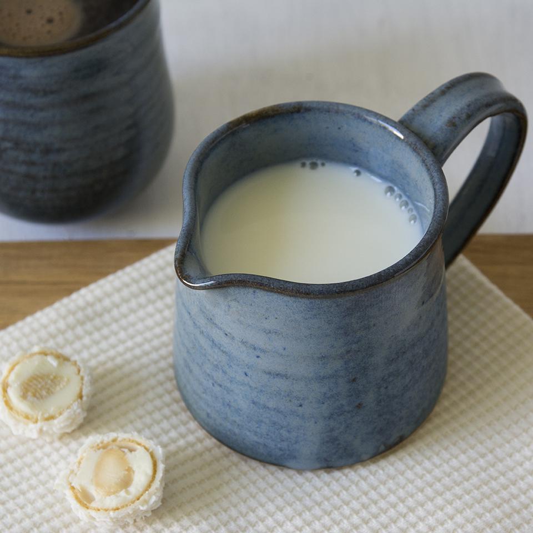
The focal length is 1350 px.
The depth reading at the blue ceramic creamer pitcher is 36 cm.
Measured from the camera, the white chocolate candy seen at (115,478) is 38 cm away.
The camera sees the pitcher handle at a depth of 42 cm.
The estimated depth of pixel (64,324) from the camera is 43 cm.
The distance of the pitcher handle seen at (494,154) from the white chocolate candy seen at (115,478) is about 15 cm.
